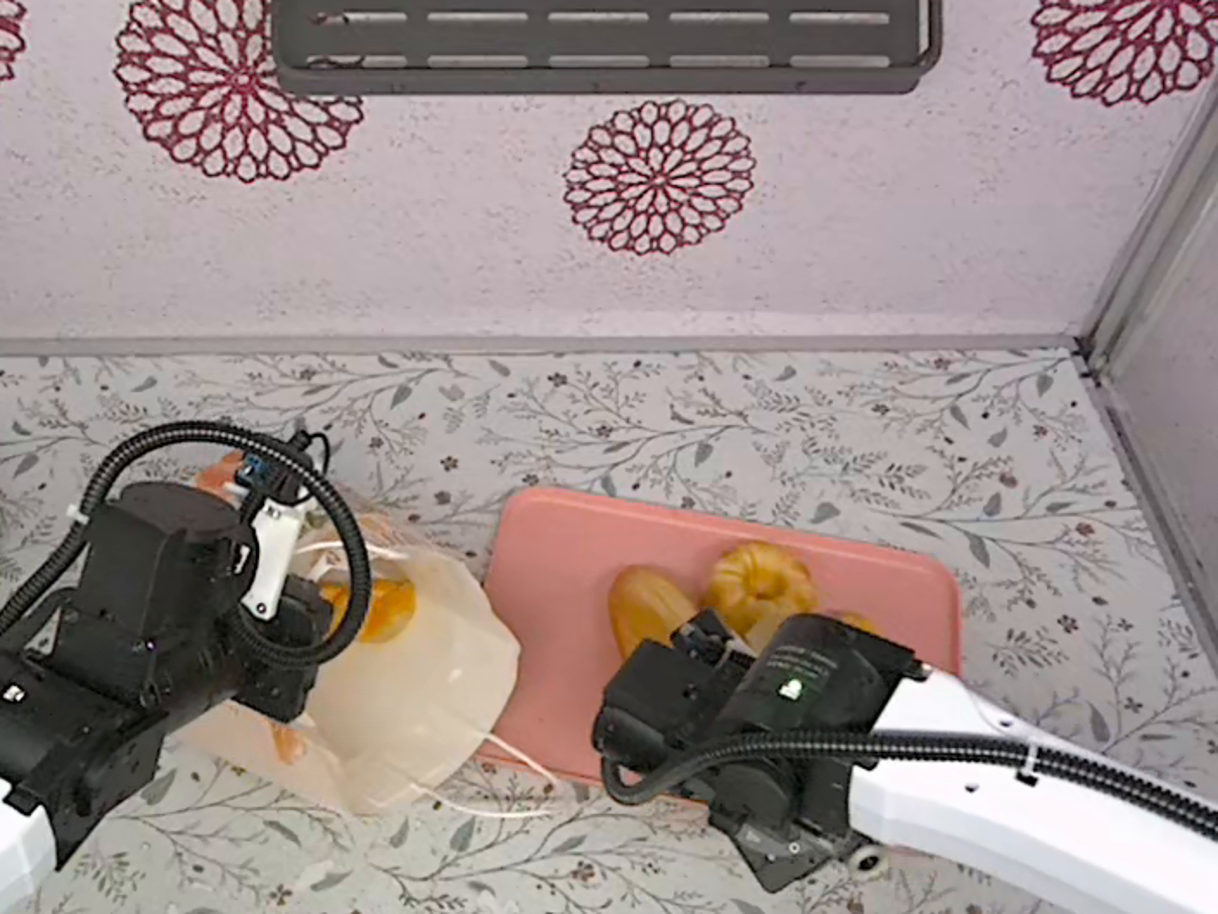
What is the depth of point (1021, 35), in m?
1.040
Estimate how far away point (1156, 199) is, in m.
1.145
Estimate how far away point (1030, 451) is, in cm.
116.9
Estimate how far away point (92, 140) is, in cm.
110.4
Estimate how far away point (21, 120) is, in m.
1.093
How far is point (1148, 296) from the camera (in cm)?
120.7
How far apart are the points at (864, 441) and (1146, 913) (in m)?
0.738
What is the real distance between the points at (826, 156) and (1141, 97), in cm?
25.9
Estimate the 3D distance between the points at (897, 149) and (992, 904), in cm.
62.6
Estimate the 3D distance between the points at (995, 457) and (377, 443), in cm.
56.0
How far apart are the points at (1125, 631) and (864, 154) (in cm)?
45.7
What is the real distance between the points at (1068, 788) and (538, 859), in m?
0.490
